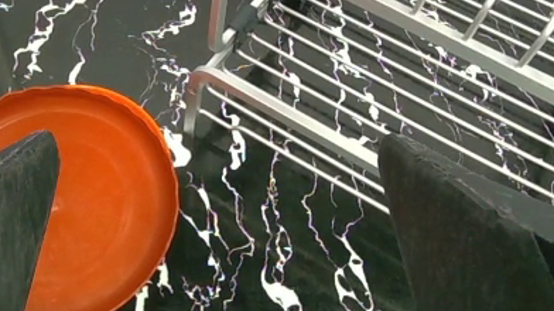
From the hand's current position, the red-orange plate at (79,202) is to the left.
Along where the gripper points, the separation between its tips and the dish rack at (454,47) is 4.6 inches.
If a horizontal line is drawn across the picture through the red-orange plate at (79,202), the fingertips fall above it.
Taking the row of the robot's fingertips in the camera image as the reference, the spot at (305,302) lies below it.
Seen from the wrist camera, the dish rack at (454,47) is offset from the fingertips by 4.6 inches right.
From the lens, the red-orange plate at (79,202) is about 15.9 inches away.
